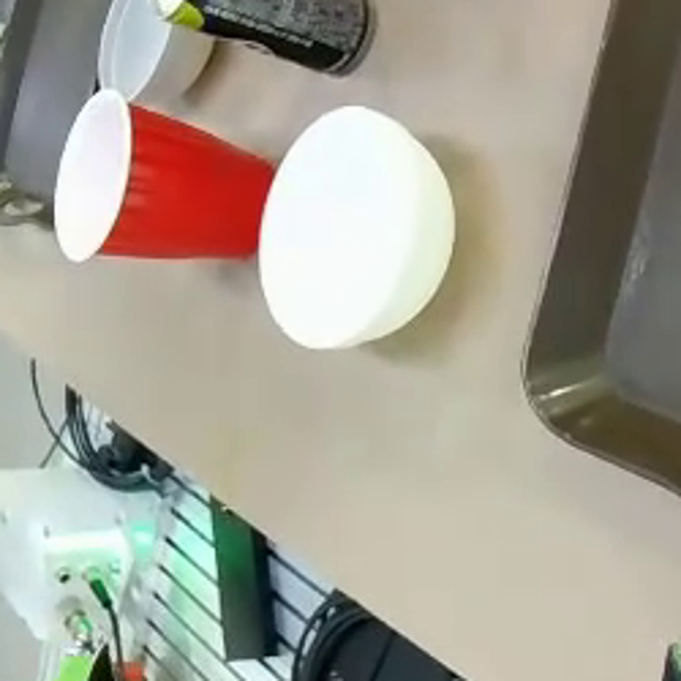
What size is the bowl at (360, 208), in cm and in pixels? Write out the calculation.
True size ≈ 10.9 cm
Opposite edges: (356, 107), (356, 344)
Apparent size = 344 - 107 = 237 px
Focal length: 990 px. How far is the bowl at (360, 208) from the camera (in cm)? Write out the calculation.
Distance = focal length × true size / apparent size = 990 × 10.9 / 237 = 45.5 cm
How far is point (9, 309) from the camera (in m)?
0.91
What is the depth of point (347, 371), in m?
0.51
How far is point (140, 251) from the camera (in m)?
0.54
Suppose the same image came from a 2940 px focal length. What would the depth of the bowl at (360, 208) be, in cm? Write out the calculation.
Distance = focal length × true size / apparent size = 2940 × 10.9 / 237 = 135.2 cm
